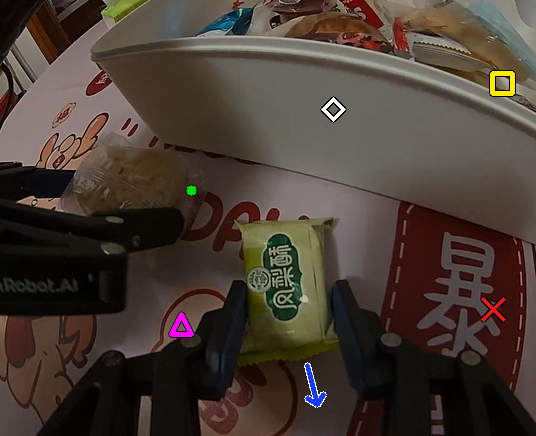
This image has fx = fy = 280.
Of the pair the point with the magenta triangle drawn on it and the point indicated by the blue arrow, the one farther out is the point with the magenta triangle drawn on it.
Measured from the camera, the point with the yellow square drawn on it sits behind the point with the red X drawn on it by 0.068 m.
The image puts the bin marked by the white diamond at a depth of 0.096 m.
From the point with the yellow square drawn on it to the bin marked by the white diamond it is 0.241 m.
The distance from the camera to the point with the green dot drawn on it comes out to 0.156 m.
